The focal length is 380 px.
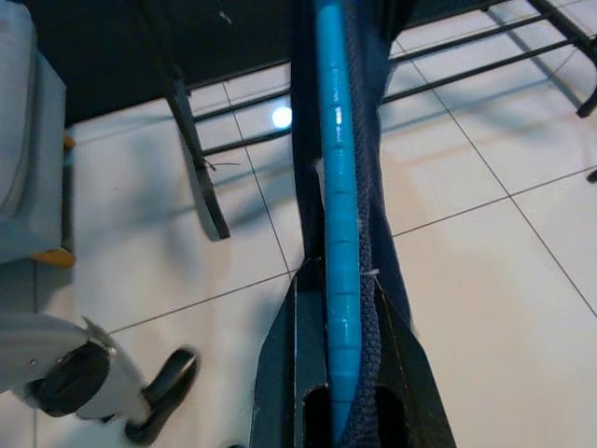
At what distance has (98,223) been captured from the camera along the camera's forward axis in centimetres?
91.6

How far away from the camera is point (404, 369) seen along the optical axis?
69mm

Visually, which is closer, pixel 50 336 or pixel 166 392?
pixel 50 336

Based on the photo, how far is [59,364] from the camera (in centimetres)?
37.6

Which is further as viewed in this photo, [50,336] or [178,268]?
[178,268]

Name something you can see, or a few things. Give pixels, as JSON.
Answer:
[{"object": "blue hanger", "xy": [335, 215]}]

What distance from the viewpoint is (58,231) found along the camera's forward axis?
813 millimetres

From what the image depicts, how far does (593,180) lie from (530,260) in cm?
26.1

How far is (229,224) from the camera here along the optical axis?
889 millimetres

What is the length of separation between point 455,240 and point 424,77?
519mm

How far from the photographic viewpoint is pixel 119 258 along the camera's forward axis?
86.7 centimetres

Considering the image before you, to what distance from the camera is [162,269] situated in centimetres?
84.3

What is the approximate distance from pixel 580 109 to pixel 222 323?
1.026m

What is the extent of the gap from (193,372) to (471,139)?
2.776 feet

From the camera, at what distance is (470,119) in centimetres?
99.1

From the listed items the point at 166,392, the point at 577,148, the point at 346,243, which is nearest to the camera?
the point at 346,243

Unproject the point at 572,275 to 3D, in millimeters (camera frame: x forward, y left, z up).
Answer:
(772, -565, -120)

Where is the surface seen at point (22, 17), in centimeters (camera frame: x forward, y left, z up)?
(87.7, 64.1, 46.6)
